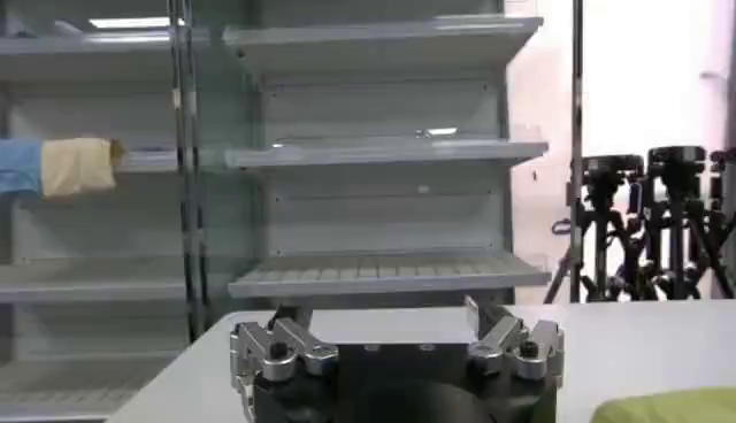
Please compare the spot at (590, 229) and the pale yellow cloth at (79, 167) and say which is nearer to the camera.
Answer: The pale yellow cloth at (79, 167).
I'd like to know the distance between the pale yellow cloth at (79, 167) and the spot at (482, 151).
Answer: Approximately 1098 millimeters.
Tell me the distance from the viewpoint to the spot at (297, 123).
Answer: Approximately 1404 millimeters.
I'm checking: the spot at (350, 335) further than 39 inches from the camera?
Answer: No.
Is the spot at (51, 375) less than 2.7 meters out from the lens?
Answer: Yes.
